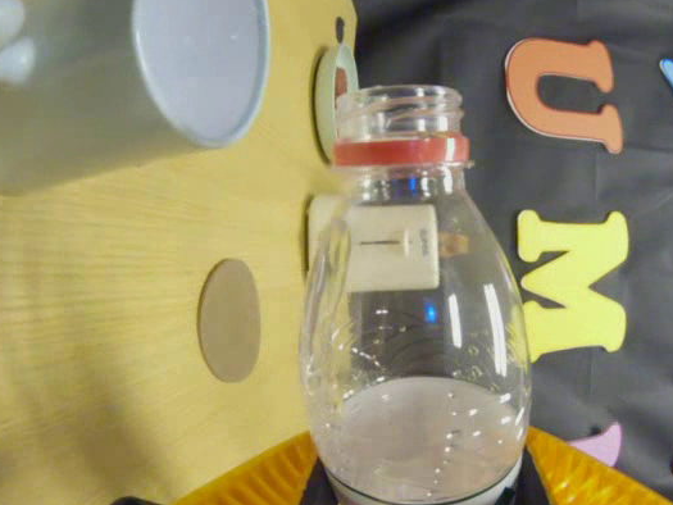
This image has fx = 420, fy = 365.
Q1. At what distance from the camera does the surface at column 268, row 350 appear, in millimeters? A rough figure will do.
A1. 448mm.

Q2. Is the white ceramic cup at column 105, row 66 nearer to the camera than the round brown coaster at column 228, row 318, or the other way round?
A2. The white ceramic cup.

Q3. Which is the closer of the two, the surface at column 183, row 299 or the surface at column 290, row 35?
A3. The surface at column 183, row 299.

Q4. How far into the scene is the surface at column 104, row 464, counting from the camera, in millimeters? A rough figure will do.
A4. 198mm.

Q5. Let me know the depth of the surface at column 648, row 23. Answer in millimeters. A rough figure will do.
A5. 756mm.

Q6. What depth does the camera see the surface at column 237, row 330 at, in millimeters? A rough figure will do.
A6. 392mm.

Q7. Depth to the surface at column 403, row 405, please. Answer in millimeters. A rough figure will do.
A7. 89mm.

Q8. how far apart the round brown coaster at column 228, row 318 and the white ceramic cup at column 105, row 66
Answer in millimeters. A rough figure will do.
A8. 316mm.

